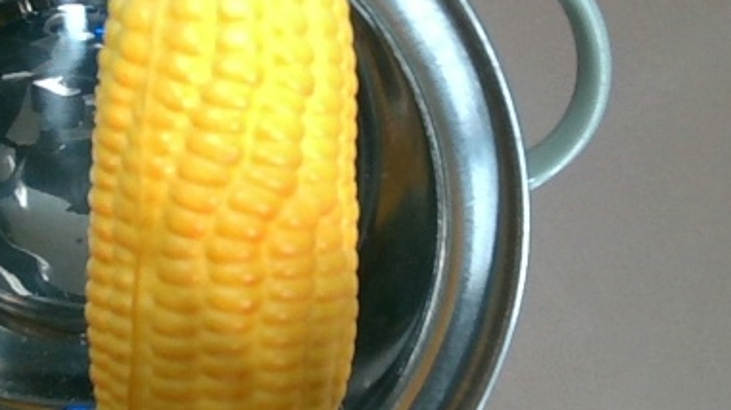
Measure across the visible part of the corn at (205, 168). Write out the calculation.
True size ~ 4.0 cm
Endpoints: (93, 168), (355, 168)
Apparent size = 355 - 93 = 262 px
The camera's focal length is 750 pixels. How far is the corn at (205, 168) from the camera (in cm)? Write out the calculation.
Depth = focal length * true size / apparent size = 750 * 4.0 / 262 = 11.5 cm
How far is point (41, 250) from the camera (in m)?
0.263
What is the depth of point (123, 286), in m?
0.112
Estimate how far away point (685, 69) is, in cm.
34.7
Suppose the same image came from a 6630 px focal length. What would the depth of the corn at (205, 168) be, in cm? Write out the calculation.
Depth = focal length * true size / apparent size = 6630 * 4.0 / 262 = 101.2 cm
